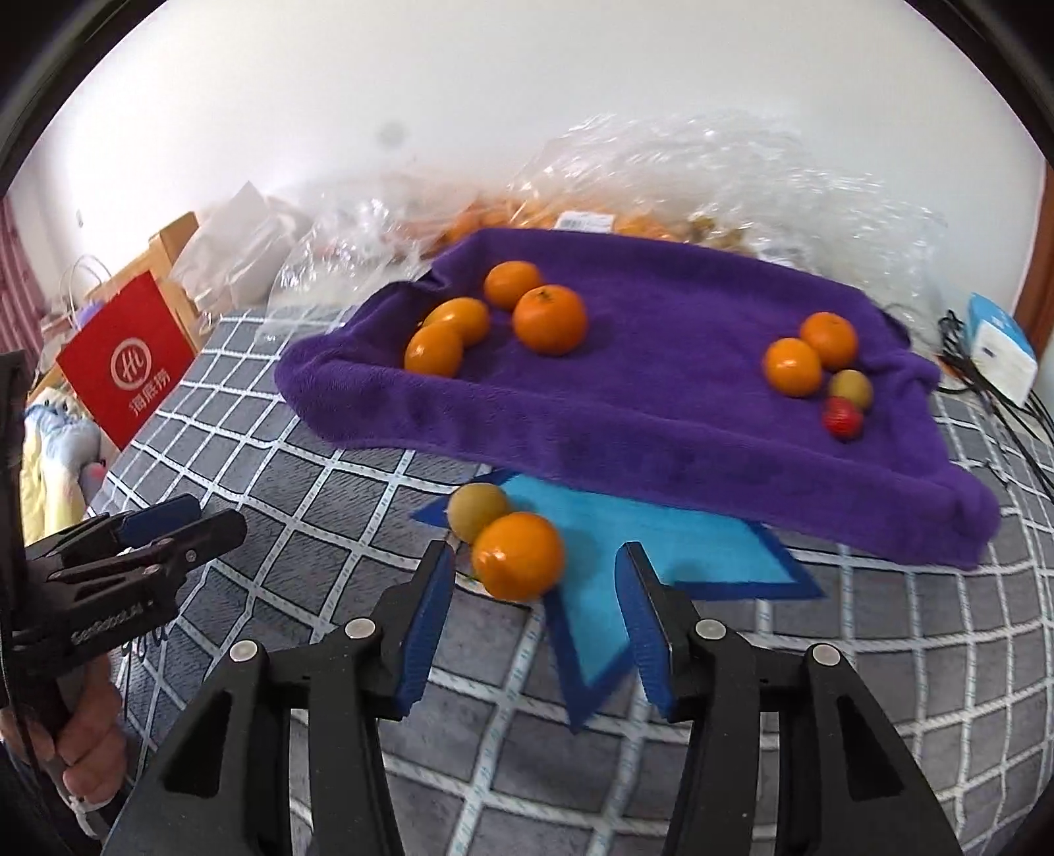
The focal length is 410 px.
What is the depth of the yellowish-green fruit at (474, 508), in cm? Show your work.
Physical span ~ 2.5 cm
Opposite edges: (450, 528), (500, 487)
Apparent span = sqrt((500 - 450)**2 + (528 - 487)**2) = 65 px
Depth = focal length * physical span / apparent span = 410 * 2.5 / 65 = 15.8 cm
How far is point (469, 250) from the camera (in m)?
0.29
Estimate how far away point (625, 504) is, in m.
0.17
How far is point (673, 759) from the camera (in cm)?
9.6
